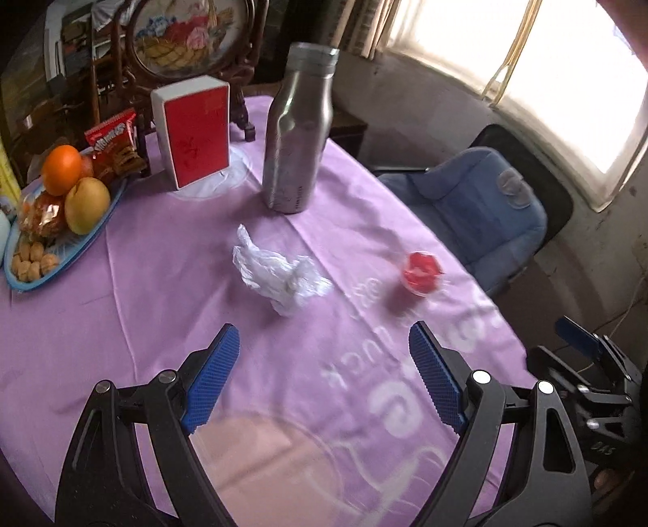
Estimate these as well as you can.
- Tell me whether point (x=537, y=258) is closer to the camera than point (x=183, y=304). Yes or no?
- no
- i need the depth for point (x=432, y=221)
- approx. 82.0 cm
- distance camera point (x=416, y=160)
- approx. 107.9 cm
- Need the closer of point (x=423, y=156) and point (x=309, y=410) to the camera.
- point (x=309, y=410)
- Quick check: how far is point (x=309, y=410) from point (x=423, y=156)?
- approx. 115.2 cm
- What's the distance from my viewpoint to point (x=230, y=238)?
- approx. 28.6 cm
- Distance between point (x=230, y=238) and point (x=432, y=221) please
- approx. 73.7 cm
